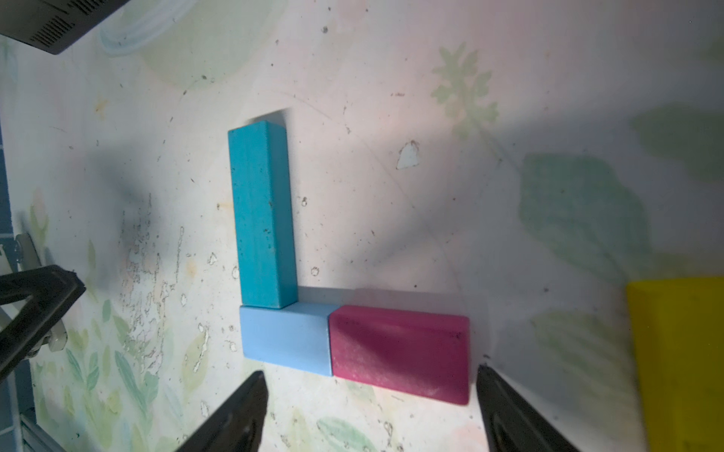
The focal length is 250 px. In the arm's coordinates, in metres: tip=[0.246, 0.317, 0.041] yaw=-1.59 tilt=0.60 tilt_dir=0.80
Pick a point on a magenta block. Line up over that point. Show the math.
Magenta block: at (399, 352)
Where the gripper would land: (387, 359)
Gap right in the image ~ 0.005 m
Gap up in the image ~ 0.004 m
Image right, in the arm's axes = (cos(yaw), sin(yaw)) = (cos(-1.59), sin(-1.59)) = (-0.019, -1.000)
Image up, in the arm's axes = (-sin(yaw), cos(yaw)) = (1.000, -0.019)
Move = gap right * image right + gap up * image up = 0.005 * (-0.019, -1.000) + 0.004 * (1.000, -0.019) = (0.004, -0.005) m
New position = tip + move = (0.246, 0.317) + (0.004, -0.005) = (0.250, 0.312) m
Distance to move = sqrt(0.004**2 + (-0.005)**2) = 0.006 m
Lined up before the move (within 0.02 m)? 0.006 < 0.02, so yes
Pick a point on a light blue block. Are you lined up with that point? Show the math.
Light blue block: at (286, 338)
Where the gripper would land: (387, 359)
Gap right in the image ~ -0.054 m
Gap up in the image ~ -0.002 m
Image right, in the arm's axes = (cos(yaw), sin(yaw)) = (cos(-1.59), sin(-1.59)) = (-0.019, -1.000)
Image up, in the arm's axes = (-sin(yaw), cos(yaw)) = (1.000, -0.019)
Move = gap right * image right + gap up * image up = -0.054 * (-0.019, -1.000) + (-0.002) * (1.000, -0.019) = (-0.001, 0.054) m
New position = tip + move = (0.246, 0.317) + (-0.001, 0.054) = (0.245, 0.371) m
Distance to move = sqrt((-0.001)**2 + 0.054**2) = 0.054 m
Lined up (within 0.02 m)? 0.054 >= 0.02, so no
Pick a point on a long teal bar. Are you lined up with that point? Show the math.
Long teal bar: at (262, 215)
Where the gripper would land: (387, 359)
Gap right in the image ~ -0.067 m
Gap up in the image ~ 0.056 m
Image right, in the arm's axes = (cos(yaw), sin(yaw)) = (cos(-1.59), sin(-1.59)) = (-0.019, -1.000)
Image up, in the arm's axes = (-sin(yaw), cos(yaw)) = (1.000, -0.019)
Move = gap right * image right + gap up * image up = -0.067 * (-0.019, -1.000) + 0.056 * (1.000, -0.019) = (0.057, 0.066) m
New position = tip + move = (0.246, 0.317) + (0.057, 0.066) = (0.303, 0.383) m
Distance to move = sqrt(0.057**2 + 0.066**2) = 0.087 m
Lined up (within 0.02 m)? 0.087 >= 0.02, so no
